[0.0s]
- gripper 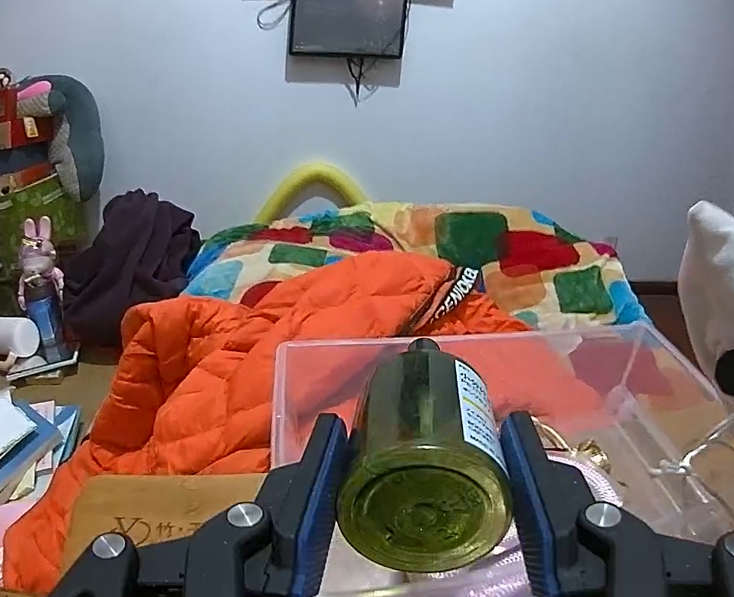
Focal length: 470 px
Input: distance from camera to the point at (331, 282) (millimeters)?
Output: roughly 412 mm
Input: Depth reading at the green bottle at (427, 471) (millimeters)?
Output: roughly 94 mm
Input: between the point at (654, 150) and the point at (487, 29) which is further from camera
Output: the point at (654, 150)
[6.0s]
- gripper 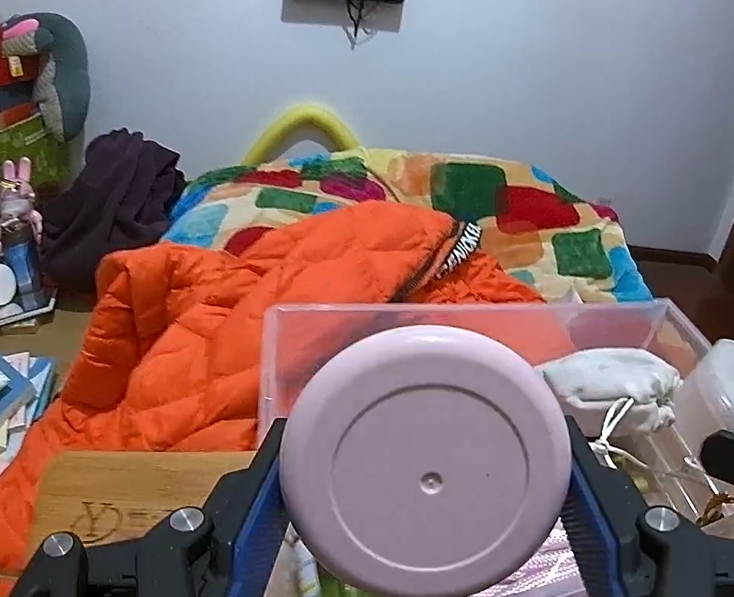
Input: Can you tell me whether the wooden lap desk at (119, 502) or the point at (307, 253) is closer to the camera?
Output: the wooden lap desk at (119, 502)
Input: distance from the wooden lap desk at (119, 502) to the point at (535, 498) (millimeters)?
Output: roughly 216 mm
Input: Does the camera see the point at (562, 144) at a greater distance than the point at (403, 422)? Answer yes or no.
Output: yes
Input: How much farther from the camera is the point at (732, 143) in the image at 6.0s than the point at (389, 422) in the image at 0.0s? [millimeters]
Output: 1642 mm
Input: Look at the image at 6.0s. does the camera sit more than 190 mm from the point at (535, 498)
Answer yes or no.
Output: no
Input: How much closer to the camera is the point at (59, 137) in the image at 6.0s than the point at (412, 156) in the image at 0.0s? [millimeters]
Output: 411 mm
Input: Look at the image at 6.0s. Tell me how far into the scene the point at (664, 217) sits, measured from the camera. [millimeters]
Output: roughly 1987 mm
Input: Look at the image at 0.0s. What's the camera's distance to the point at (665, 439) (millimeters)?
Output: roughly 262 mm
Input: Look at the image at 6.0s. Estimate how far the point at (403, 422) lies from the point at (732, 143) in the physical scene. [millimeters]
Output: roughly 2578 mm
